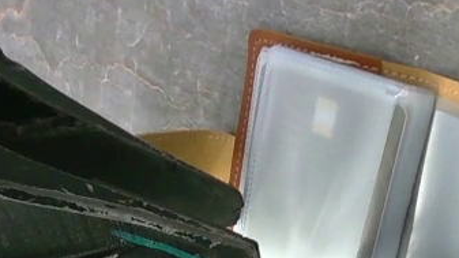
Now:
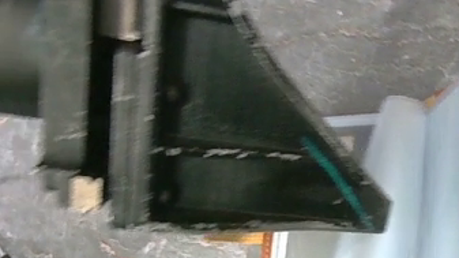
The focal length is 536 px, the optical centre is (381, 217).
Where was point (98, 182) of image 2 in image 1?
out of view
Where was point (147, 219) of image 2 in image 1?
moved
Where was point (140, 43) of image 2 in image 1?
out of view
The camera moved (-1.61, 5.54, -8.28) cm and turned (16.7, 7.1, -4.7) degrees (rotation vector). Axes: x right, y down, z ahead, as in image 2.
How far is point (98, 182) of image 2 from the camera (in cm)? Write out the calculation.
Same point in image 1: out of view, so can't triangulate
Depth ≈ 13.6 cm
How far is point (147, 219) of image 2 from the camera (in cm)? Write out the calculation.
Same point in image 1: it moved, so can't triangulate
Depth ≈ 14.5 cm
